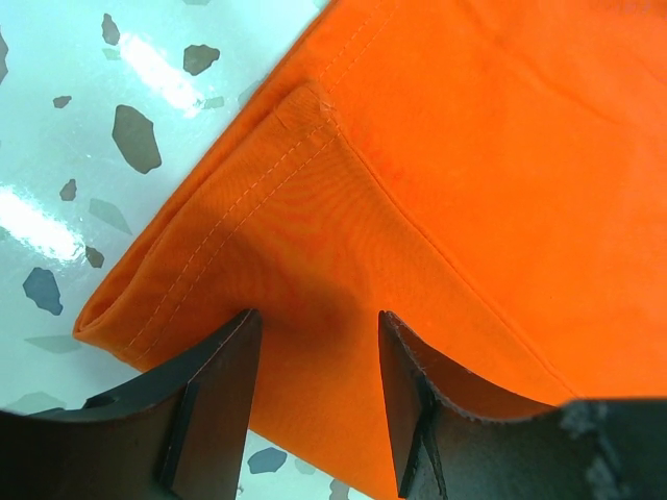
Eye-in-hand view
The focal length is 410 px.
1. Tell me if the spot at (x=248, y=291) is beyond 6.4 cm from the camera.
yes
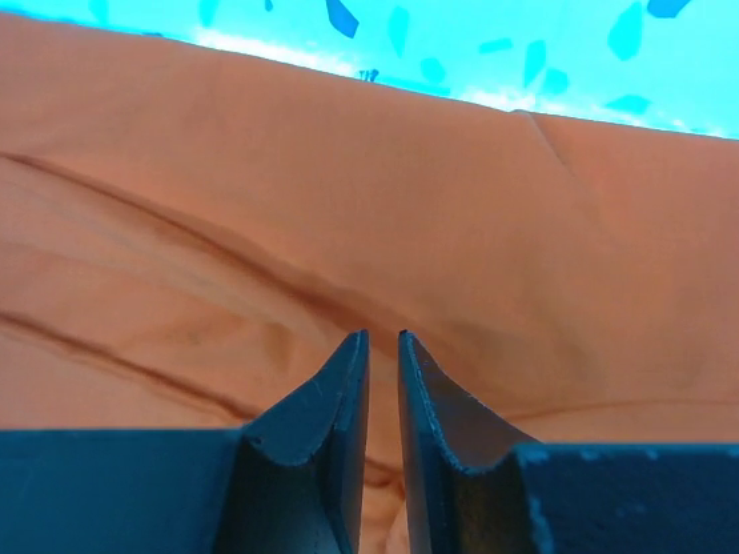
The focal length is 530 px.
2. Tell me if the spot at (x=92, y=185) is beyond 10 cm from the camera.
yes
